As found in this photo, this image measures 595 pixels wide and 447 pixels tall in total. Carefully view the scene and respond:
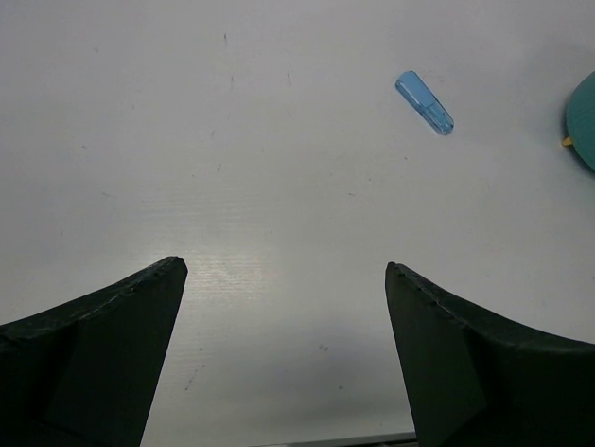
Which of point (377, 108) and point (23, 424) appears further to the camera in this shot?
point (377, 108)

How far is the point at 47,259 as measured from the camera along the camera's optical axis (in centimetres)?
35.4

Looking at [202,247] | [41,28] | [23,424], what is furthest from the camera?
[41,28]

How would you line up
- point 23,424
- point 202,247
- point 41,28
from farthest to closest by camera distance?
point 41,28 > point 202,247 > point 23,424

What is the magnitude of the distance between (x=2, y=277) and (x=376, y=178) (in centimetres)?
38.2

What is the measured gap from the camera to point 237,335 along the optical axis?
356mm

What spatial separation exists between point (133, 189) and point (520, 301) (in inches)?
16.55

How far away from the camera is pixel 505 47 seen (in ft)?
1.510

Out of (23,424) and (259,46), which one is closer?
(23,424)

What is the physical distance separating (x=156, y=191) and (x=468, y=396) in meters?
0.358

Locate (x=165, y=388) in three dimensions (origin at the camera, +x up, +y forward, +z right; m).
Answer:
(-0.153, 0.339, -0.122)

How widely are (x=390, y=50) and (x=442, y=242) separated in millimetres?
236

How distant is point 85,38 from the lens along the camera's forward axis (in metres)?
0.409

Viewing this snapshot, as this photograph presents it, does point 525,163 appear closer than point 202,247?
No

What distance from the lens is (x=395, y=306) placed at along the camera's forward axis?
13.3 centimetres

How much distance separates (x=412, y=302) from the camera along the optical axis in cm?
11.3

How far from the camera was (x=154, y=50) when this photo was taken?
1.356ft

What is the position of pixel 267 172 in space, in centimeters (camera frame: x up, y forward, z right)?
(5.3, 39.5, -3.2)

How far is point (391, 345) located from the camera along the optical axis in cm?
36.7

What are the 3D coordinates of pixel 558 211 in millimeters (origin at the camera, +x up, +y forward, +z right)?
(13, 417, 297)

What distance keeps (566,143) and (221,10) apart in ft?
1.421

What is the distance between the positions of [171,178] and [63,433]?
0.329 meters

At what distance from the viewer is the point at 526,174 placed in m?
0.424
